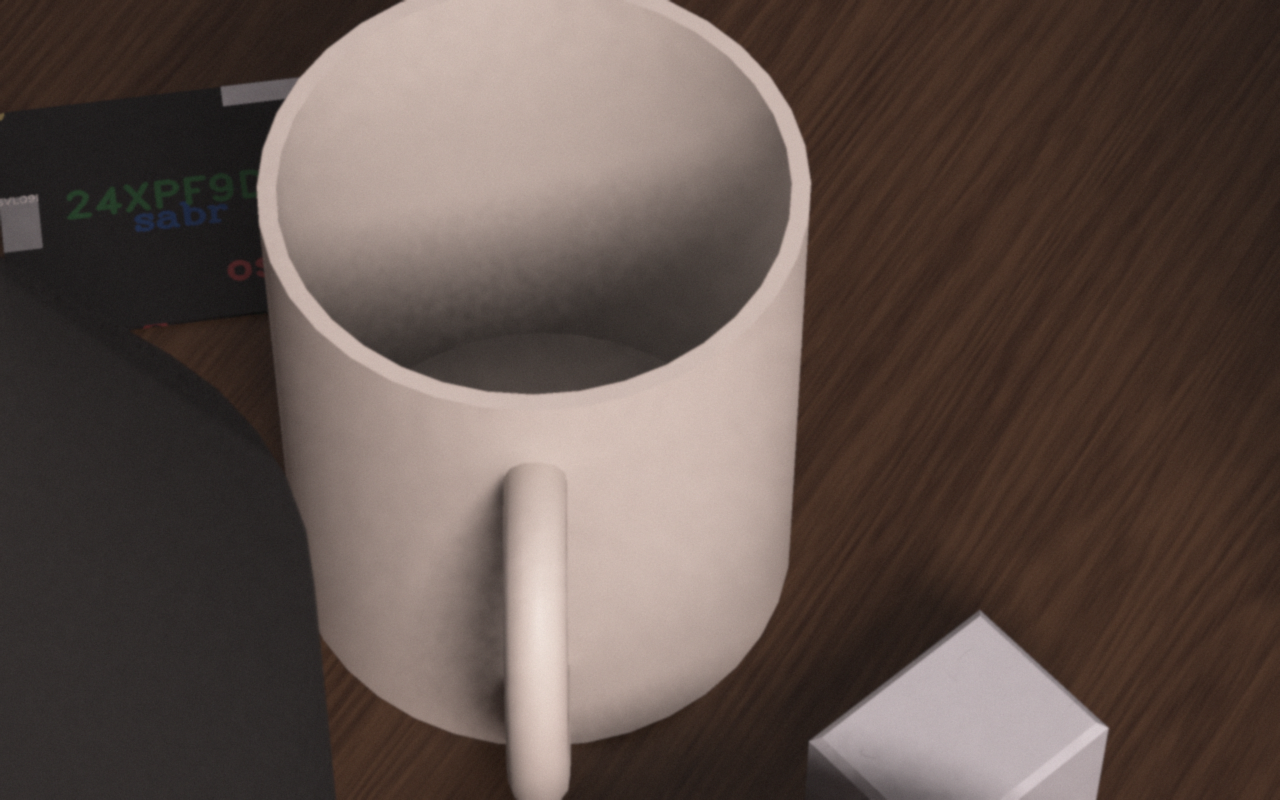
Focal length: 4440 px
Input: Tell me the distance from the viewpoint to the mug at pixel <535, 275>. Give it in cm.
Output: 79.1
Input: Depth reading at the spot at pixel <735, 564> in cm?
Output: 74.0
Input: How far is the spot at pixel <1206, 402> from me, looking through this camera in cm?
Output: 80.2
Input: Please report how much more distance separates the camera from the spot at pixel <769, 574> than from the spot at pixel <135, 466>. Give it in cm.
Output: 29.0
